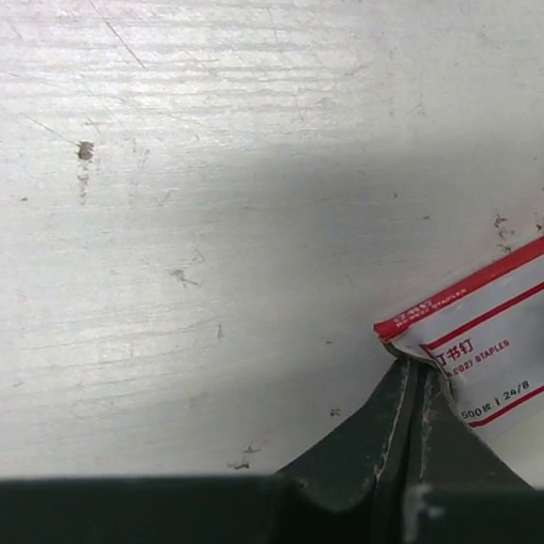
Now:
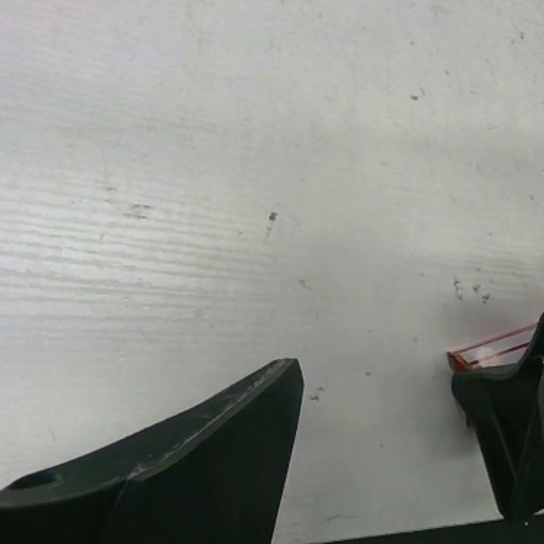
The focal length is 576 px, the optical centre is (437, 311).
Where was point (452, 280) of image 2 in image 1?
[491, 218]
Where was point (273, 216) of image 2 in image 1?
[86, 151]
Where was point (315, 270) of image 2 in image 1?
[199, 246]
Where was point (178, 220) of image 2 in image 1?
out of view
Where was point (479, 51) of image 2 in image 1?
out of view
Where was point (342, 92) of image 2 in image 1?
out of view
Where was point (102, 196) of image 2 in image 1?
out of view
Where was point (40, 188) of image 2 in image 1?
out of view
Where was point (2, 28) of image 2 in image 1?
out of view
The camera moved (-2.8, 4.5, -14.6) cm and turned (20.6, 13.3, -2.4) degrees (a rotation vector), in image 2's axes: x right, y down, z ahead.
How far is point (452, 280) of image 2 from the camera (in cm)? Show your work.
Same point in image 1: (491, 218)
Lens distortion: small
With the camera's turn undone = (491, 218) rotated by (-20.6, -13.3, 2.4) degrees = (355, 428)
Disparity in y = 428 - 280 = 148 px
Pixels from centre = 428 - 311 = 117 px
Depth = (focal length * move down - pixels from centre * move ahead) / disparity = (576 * 4.5 - 117 * (-14.6)) / 148 = (2592 - (-1708.2)) / 148 = 4300.2 / 148 = 29.1 cm
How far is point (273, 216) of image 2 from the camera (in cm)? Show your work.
Same point in image 1: (86, 151)
Lens distortion: small
With the camera's turn undone = (86, 151) rotated by (-20.6, -13.3, 2.4) degrees = (-106, 333)
Disparity in x = -106 - 273 = -379 px
Pixels from centre = -106 - 437 = -543 px
Depth = (focal length * move right - pixels from centre * move ahead) / disparity = (576 * (-2.8) - (-543) * (-14.6)) / (-379) = (-1612.8 - 7927.8) / (-379) = -9540.6 / (-379) = 25.2 cm
